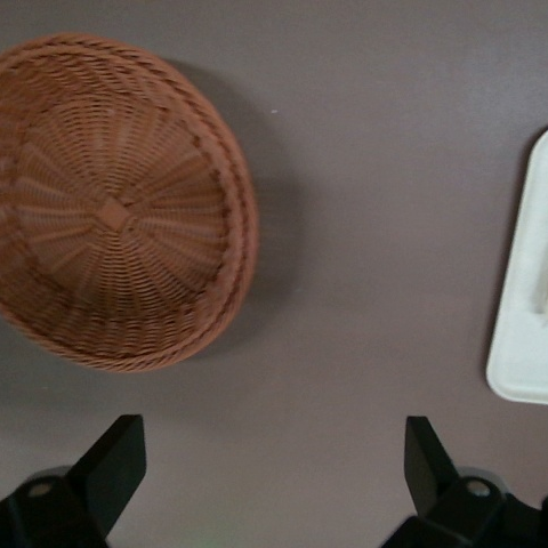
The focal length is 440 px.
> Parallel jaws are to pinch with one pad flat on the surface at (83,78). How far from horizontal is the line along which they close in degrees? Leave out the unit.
28
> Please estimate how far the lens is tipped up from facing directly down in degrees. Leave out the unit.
21
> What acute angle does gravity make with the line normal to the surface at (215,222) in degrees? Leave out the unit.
3
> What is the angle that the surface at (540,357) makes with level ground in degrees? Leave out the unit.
0
